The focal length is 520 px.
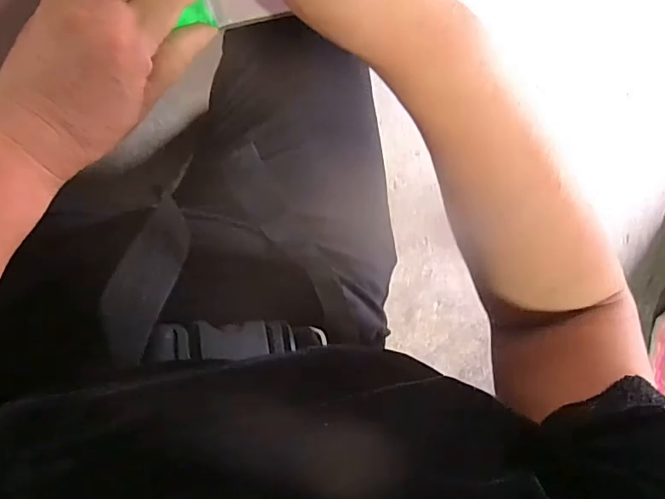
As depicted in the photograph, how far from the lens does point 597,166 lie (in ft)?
4.395

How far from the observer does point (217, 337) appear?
0.271 meters

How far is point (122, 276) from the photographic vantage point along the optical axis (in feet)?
0.843

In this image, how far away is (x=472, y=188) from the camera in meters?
0.269

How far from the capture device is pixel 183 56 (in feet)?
0.829

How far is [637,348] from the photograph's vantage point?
0.260 metres

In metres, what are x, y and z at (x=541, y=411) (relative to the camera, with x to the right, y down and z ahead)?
(0.109, 0.080, 0.242)

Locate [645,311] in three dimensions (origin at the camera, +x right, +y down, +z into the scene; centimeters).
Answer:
(110.2, 21.4, 156.9)

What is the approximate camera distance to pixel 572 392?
0.241 meters

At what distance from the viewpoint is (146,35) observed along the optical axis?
21.6 centimetres

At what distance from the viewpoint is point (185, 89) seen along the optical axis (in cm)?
87.4

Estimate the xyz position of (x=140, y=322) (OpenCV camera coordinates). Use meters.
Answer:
(-0.097, 0.038, 0.253)
